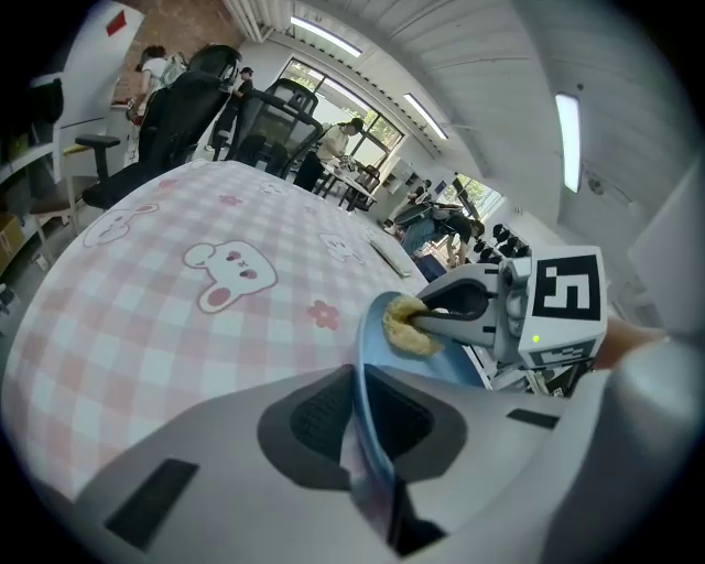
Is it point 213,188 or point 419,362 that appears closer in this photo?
point 419,362

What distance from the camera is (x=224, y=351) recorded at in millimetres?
88

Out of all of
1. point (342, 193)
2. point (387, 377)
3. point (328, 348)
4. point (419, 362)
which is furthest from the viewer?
point (342, 193)

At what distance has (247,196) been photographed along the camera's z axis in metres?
0.230

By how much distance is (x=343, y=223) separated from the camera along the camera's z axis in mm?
384

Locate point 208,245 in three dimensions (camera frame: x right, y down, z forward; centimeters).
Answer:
(-13.9, -3.6, 13.2)

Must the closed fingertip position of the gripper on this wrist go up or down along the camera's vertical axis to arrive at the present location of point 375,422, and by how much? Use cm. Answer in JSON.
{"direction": "down", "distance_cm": 3.2}

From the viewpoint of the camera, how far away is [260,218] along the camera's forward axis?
0.689 ft

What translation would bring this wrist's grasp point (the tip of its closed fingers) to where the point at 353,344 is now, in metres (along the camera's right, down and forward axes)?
(-0.005, 0.007, 0.045)

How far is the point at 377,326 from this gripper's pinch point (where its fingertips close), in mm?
48

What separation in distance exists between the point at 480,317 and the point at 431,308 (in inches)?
2.52

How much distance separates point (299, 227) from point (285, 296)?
147 mm

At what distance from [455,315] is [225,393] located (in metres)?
0.201

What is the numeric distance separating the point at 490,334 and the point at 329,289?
6.79 inches

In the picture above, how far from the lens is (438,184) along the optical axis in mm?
4048

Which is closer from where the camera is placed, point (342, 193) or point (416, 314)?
point (416, 314)

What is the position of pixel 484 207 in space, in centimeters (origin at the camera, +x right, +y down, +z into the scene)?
(362.8, -201.2, 353.8)

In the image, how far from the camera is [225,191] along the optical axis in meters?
0.207

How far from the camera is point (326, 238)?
0.279m

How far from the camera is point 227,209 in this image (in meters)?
0.182

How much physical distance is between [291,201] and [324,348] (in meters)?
0.303

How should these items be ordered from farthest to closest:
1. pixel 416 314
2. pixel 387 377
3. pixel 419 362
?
pixel 416 314
pixel 419 362
pixel 387 377

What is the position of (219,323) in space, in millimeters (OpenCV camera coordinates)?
(-92, 29, 98)

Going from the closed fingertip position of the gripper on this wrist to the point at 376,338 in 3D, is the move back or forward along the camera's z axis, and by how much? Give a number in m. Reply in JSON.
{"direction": "forward", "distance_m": 0.038}

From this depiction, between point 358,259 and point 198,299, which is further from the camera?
point 358,259

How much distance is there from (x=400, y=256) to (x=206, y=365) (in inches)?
17.72

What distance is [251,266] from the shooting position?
0.149 metres
